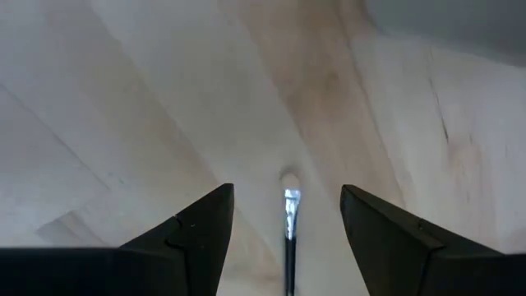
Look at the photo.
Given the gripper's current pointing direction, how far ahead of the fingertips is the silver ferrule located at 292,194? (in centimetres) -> Still 2.6 centimetres.
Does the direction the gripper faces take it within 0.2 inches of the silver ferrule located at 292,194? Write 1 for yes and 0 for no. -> 0
